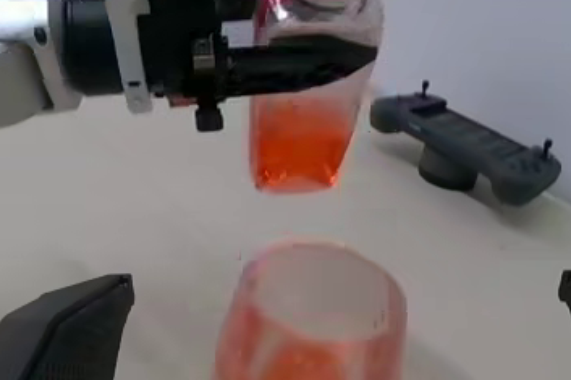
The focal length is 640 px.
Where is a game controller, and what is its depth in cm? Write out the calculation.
Position in the image: (468, 154)
Opposite edges: (371, 105), (546, 188)
Apparent span = √((546 - 371)² + (188 - 105)²) = 194 px
True span ≈ 20.2 cm
Depth = focal length · true span / apparent span = 640 · 20.2 / 194 = 66.6 cm
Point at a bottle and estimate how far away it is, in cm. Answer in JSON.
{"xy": [303, 138], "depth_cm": 32.1}
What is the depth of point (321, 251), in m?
0.230
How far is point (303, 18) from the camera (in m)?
0.272
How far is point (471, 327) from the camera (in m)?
0.476
